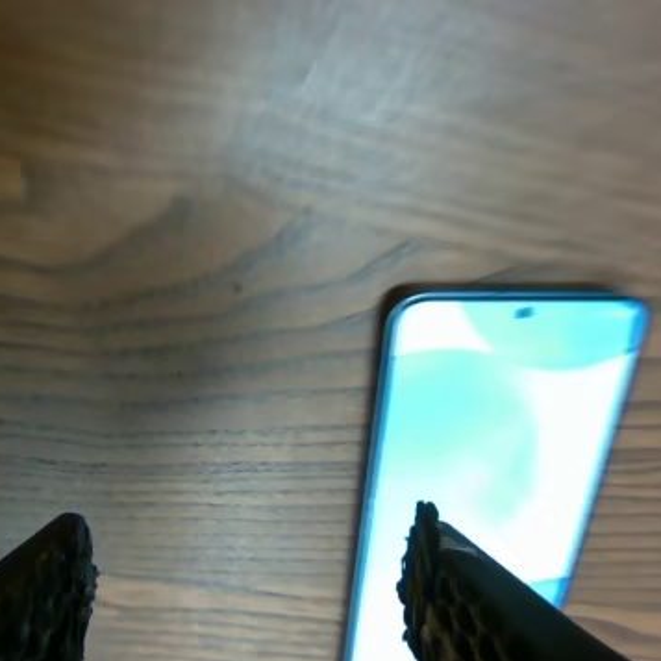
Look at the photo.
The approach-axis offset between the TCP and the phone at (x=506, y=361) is 3.0in.
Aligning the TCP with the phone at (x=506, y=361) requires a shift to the right.
